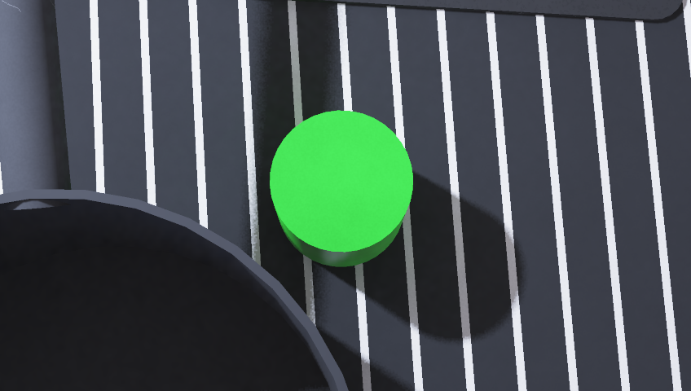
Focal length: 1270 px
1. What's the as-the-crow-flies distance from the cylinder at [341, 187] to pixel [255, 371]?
around 91 millimetres
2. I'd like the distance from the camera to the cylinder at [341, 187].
around 460 millimetres
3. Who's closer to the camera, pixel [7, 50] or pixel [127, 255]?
pixel [7, 50]
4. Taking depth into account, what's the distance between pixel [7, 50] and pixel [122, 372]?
around 156 millimetres
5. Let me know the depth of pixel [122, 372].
around 502 millimetres
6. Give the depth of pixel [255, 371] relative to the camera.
around 502 millimetres
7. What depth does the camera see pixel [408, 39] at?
around 527 millimetres
